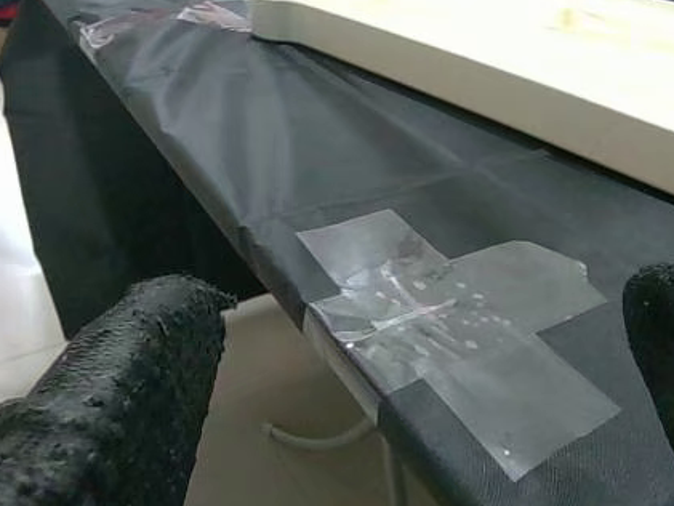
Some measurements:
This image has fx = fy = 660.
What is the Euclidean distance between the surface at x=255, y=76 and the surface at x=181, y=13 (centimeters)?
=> Roughly 15.5 centimeters in a straight line.
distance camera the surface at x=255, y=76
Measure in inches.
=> Approximately 19.7 inches.
